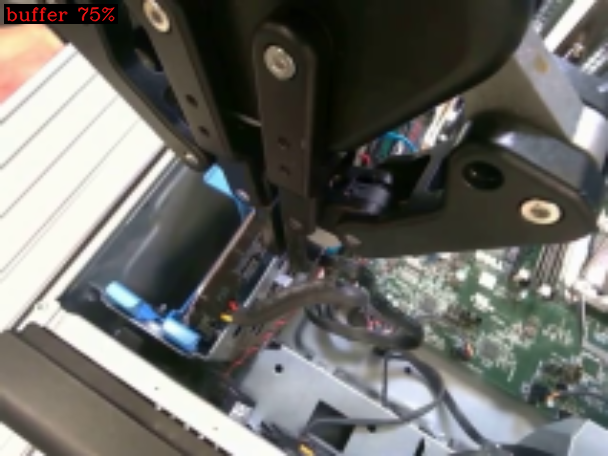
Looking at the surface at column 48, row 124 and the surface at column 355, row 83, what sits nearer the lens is the surface at column 355, row 83.
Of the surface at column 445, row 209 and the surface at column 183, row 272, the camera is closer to the surface at column 445, row 209.
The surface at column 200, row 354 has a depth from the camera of 6.6in.
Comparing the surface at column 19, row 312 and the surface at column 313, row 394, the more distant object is the surface at column 19, row 312.
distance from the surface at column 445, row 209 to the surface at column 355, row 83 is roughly 1.4in
